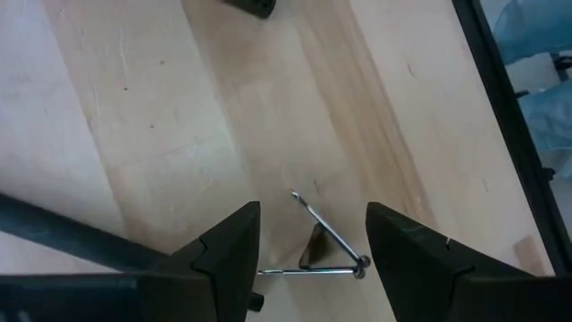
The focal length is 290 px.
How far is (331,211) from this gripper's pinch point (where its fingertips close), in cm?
1.5

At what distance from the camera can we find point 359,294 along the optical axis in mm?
123

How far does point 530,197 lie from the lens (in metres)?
0.16

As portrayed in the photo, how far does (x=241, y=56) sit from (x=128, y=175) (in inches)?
2.47

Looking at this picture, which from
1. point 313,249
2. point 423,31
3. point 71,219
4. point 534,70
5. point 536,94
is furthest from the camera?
point 534,70

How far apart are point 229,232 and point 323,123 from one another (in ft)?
0.22

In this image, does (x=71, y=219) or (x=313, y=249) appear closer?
(x=71, y=219)

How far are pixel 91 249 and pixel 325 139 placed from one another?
94 millimetres

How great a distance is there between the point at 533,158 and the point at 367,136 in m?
0.10

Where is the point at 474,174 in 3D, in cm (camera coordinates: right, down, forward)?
(9.5, 0.6, 14.8)

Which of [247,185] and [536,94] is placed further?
[536,94]

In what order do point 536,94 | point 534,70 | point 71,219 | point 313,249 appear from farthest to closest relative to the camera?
1. point 534,70
2. point 536,94
3. point 313,249
4. point 71,219

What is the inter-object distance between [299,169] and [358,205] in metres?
0.03

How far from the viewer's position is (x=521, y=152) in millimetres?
159

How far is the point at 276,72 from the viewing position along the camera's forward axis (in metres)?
0.12

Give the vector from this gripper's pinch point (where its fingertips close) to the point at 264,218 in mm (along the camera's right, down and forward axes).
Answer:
(-20, 3, 4)

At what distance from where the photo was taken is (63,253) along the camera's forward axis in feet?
0.31

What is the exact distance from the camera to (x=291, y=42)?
125 mm

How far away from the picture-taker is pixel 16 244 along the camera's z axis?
0.295 feet

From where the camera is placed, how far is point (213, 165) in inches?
4.34

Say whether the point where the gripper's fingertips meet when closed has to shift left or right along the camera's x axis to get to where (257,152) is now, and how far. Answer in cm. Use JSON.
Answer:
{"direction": "left", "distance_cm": 2.2}

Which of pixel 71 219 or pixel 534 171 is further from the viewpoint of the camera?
pixel 534 171

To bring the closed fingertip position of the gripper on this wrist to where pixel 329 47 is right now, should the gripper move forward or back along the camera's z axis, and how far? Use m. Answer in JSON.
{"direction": "forward", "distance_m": 0.021}

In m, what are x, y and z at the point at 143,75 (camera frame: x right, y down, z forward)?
(-0.054, -0.032, 0.106)

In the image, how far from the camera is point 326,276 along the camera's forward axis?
4.69 inches

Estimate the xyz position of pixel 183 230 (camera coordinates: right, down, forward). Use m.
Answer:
(-0.038, 0.024, 0.105)
